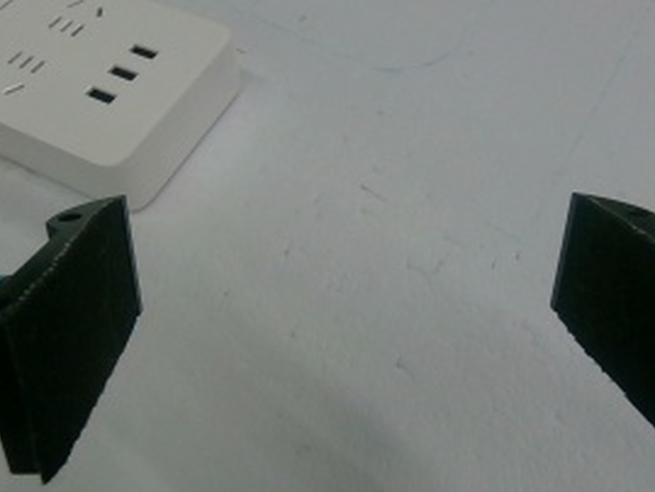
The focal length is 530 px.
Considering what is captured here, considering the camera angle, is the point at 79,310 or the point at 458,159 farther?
the point at 458,159

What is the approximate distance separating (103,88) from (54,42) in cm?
3.9

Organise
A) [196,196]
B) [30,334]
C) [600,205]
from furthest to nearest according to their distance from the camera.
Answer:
1. [196,196]
2. [600,205]
3. [30,334]

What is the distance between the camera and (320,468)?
16.3 cm

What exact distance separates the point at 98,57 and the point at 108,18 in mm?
26

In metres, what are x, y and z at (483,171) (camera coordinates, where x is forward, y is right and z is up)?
(0.224, 0.065, 0.031)

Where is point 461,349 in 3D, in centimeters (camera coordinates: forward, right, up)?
(18.4, 4.6, -3.6)

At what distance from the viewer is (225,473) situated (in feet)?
0.53

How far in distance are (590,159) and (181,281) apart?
176 millimetres

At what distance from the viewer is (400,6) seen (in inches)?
11.09

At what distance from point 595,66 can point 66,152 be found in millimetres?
240

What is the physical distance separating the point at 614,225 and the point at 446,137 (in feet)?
0.49

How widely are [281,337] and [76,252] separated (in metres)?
0.11

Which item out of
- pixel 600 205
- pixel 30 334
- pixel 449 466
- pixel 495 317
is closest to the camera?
pixel 30 334

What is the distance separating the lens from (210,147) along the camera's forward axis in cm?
22.9

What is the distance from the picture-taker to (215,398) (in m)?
0.17

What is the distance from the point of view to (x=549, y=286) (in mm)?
197

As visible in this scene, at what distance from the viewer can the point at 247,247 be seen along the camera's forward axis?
20.3cm

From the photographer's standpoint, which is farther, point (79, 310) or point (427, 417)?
point (427, 417)

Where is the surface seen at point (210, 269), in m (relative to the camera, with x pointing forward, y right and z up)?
(0.198, -0.044, -0.009)

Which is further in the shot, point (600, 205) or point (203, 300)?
point (203, 300)

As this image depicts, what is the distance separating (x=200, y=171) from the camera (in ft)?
0.73

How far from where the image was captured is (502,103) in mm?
245
